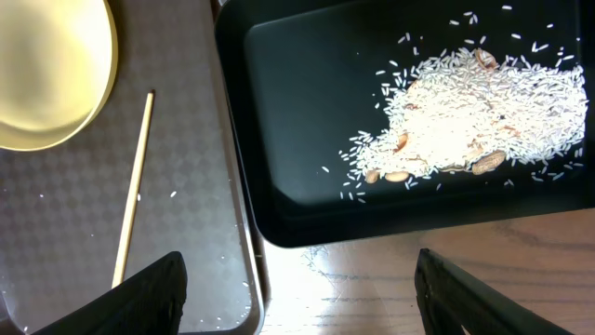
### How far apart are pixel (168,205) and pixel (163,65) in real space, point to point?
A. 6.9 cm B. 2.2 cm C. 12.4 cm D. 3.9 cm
C

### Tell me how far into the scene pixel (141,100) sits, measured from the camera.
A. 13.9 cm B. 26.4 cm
B

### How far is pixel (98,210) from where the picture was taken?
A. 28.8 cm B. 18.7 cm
A

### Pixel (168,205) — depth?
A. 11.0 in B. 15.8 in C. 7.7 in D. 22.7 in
A

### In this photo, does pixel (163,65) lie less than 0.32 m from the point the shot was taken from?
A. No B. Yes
B

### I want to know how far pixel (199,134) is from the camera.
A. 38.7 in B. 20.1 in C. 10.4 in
C

